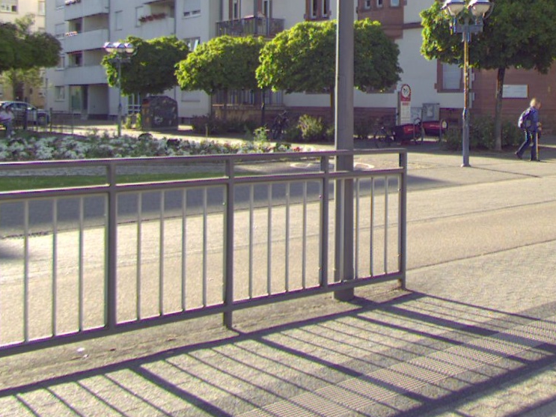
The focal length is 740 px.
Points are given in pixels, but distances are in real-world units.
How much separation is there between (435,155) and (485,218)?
10859 millimetres

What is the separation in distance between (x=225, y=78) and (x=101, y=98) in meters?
33.9

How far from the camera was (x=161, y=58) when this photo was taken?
39977mm

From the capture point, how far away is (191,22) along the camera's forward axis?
49.0 m

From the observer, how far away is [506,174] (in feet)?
49.1

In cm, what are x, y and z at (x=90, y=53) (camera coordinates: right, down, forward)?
(-1573, -1267, 6319)

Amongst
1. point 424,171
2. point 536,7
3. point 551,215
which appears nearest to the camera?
point 551,215

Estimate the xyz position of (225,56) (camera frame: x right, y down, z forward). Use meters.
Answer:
(-2.33, -6.60, 33.31)

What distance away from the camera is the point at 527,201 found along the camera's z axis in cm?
1011

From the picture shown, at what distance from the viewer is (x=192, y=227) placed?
878 cm

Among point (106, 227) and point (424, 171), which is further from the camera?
point (424, 171)

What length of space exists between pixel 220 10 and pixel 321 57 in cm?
2317

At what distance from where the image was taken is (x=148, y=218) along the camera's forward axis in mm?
10129

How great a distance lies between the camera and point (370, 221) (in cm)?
859

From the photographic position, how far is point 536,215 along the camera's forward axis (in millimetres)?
8566

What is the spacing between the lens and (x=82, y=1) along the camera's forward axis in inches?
2438

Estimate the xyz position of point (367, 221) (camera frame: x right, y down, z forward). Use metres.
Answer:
(1.03, 0.14, 8.59)

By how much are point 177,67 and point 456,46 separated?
17071 mm

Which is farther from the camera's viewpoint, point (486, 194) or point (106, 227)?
point (486, 194)

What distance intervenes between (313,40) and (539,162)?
1120 centimetres

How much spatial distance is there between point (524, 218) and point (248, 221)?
10.6ft

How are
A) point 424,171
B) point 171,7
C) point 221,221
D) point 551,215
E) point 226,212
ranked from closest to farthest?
1. point 551,215
2. point 221,221
3. point 226,212
4. point 424,171
5. point 171,7

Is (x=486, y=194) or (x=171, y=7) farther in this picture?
(x=171, y=7)
